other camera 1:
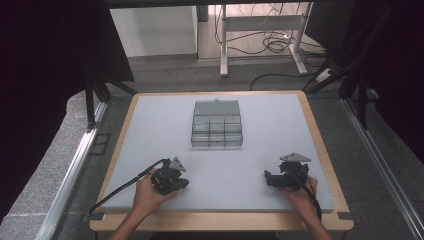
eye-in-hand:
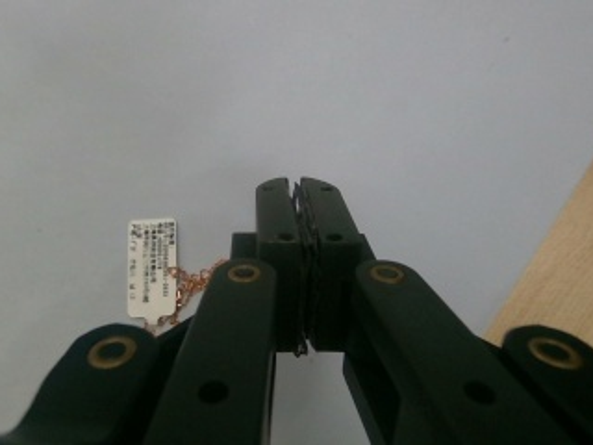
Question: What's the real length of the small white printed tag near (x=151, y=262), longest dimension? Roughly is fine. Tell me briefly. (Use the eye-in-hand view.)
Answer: Probably 3 cm.

